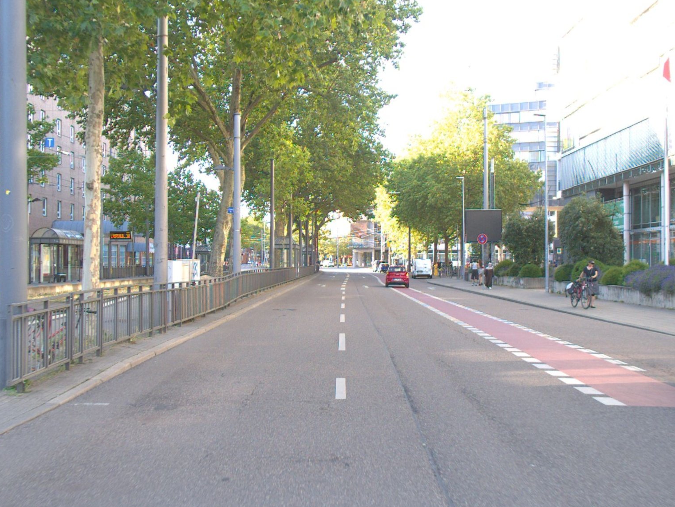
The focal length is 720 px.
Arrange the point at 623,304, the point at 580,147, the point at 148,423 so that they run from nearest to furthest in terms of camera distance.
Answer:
the point at 148,423 < the point at 623,304 < the point at 580,147

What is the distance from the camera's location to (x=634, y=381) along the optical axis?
956 centimetres

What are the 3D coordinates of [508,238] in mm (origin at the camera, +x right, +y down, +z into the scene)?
(10537, -869, 44452)

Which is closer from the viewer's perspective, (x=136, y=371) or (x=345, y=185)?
(x=136, y=371)

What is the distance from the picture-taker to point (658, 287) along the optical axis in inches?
954

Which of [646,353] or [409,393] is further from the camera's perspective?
[646,353]

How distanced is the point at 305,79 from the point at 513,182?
2741 inches

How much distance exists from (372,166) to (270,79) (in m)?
47.5

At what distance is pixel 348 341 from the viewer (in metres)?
13.7

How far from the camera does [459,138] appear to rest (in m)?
78.7

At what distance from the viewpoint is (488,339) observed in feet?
47.7

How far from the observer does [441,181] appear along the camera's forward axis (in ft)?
263

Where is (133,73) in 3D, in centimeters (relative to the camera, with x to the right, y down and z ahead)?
(-344, -289, 1203)

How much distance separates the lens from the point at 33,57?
998 cm

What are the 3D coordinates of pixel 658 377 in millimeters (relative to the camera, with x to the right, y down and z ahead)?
(4434, 1633, 9991)

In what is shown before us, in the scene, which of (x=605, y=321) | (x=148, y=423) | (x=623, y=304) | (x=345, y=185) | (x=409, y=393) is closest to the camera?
(x=148, y=423)

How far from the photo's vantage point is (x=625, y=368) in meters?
10.8

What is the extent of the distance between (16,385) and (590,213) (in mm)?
29317

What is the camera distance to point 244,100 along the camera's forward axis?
38433 mm

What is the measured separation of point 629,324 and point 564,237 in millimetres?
15604

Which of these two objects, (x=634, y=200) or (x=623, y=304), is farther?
(x=634, y=200)

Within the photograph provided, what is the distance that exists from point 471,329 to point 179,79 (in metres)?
8.56

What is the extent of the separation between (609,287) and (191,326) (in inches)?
748
